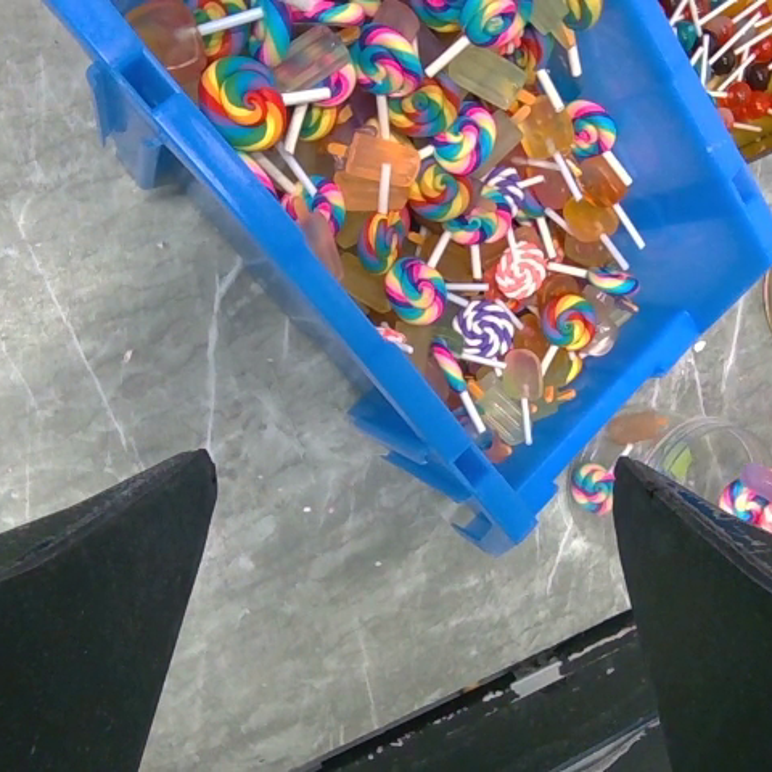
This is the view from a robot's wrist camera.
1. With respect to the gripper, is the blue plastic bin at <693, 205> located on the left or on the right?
Right
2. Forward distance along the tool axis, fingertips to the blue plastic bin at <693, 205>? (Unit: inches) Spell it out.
Six inches
